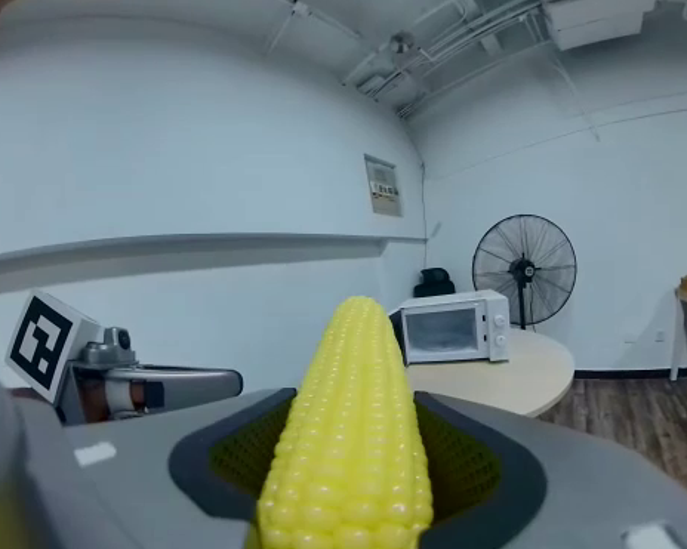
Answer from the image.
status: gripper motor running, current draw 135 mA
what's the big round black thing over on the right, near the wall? a fan on a stand
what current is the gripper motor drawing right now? the gripper motor is drawing 135 mA.
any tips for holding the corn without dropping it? grip it firmly but gently around the middle, since the surface looks smooth and could slip.
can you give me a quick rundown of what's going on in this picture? a yellow ear of corn is up close in front of the camera, with grey and black gripper parts around it. behind it there's a white microwave on a light table and a big black fan by a white wall. the ceiling has exposed pipes and the floor looks like wood.
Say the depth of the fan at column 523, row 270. around 1.30m
